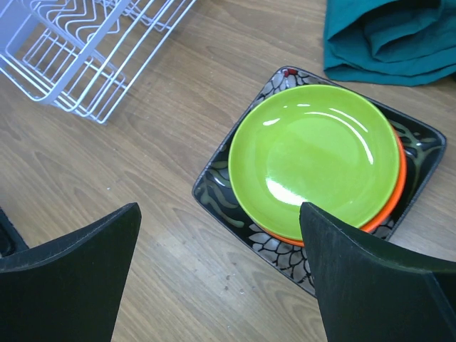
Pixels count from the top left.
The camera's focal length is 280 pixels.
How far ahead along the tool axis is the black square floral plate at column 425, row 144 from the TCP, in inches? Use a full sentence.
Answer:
The approach-axis offset between the TCP and the black square floral plate at column 425, row 144 is 4.0 in.
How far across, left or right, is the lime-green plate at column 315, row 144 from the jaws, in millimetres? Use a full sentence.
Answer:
With respect to the gripper tips, the lateral displacement of the lime-green plate at column 315, row 144 is 89 mm right.
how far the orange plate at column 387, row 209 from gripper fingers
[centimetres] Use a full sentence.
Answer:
The gap between the jaw tips and the orange plate at column 387, row 209 is about 15.2 cm.
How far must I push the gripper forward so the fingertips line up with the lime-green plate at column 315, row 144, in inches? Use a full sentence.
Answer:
Looking down the gripper's axis, the fingertips are behind the lime-green plate at column 315, row 144 by 4.4 in.
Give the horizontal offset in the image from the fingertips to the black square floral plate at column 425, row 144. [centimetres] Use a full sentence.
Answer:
The lateral move that lines the hand up with the black square floral plate at column 425, row 144 is 18.7 cm right.
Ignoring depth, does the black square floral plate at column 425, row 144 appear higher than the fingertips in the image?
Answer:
Yes.
